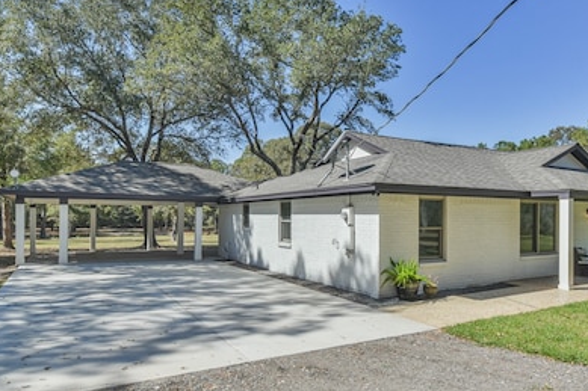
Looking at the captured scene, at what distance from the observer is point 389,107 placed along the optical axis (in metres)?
23.6

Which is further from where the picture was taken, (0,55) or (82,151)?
(82,151)

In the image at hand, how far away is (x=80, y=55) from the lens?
22.3 metres

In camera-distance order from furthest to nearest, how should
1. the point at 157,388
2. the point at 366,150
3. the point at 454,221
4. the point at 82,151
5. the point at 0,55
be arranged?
the point at 82,151 > the point at 0,55 > the point at 366,150 > the point at 454,221 > the point at 157,388

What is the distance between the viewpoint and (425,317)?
706 cm

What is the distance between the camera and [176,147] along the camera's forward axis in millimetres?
26497

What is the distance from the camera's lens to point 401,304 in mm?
8201

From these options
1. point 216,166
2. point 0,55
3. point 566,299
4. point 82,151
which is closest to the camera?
point 566,299

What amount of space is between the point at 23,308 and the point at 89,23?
59.5 ft

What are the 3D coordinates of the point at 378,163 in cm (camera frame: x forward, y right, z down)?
(1015, 211, -77)

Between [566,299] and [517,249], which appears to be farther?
[517,249]

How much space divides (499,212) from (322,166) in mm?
6385

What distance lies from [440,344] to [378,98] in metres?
19.3

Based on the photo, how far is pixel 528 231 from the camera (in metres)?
11.0

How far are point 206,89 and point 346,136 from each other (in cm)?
1000

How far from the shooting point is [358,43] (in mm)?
19652

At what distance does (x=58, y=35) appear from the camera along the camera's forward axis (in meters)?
21.5

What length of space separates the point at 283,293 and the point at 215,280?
9.34 ft

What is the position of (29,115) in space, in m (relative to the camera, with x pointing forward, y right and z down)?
(22.73, -13.28, -4.03)

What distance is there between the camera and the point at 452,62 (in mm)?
8909

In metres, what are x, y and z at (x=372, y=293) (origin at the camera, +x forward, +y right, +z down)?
(8.79, 1.71, 2.10)

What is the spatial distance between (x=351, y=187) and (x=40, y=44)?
1944 centimetres

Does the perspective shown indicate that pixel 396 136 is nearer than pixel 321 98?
Yes
